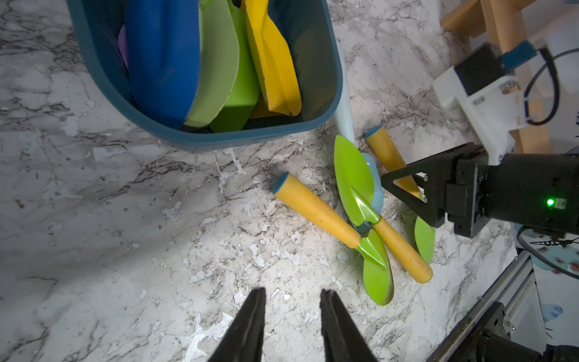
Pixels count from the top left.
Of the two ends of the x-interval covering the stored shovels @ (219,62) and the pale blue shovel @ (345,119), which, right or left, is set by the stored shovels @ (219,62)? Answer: left
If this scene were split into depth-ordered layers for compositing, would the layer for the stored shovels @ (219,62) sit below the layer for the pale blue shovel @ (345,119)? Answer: no
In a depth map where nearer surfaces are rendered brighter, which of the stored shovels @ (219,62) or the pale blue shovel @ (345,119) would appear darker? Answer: the pale blue shovel
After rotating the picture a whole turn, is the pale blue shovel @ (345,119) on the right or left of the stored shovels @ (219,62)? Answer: right
